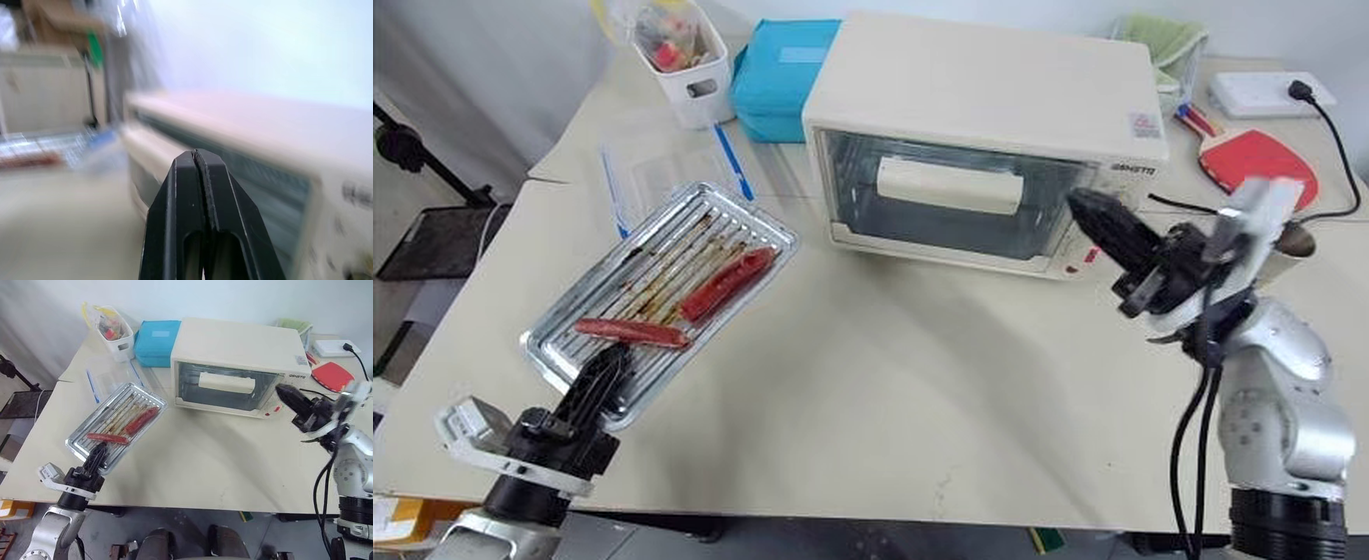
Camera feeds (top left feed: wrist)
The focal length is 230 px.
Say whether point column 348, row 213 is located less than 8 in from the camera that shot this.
yes
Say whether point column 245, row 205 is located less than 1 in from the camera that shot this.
no
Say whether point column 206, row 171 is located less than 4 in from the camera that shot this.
yes
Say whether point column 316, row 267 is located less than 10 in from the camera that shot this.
yes
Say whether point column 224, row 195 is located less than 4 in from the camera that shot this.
yes
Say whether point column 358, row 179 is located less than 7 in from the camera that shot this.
yes
